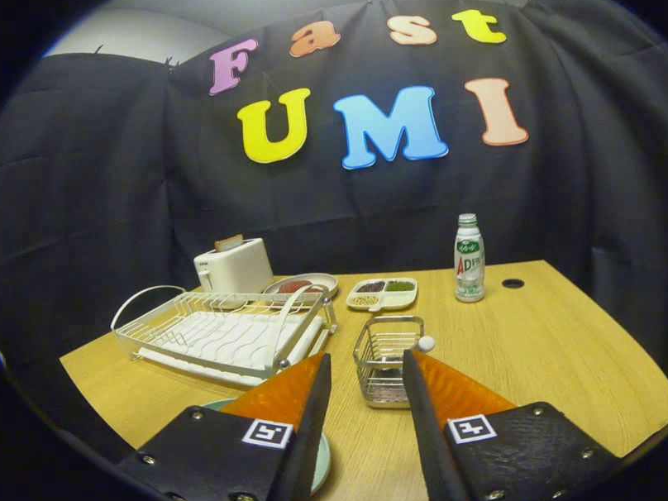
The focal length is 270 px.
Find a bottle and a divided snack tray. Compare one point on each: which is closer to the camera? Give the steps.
Bottle: pixel (469, 259), depth ≈ 50.1 cm
Divided snack tray: pixel (382, 293), depth ≈ 61.4 cm
Compare the depths: 50.1 < 61.4
Closer to the camera: bottle
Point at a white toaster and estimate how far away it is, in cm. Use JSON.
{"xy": [233, 264], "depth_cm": 63.2}
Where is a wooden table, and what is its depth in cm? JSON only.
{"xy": [557, 354], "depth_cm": 28.6}
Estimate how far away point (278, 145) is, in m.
0.839
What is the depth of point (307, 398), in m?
0.094
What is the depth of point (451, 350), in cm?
36.5
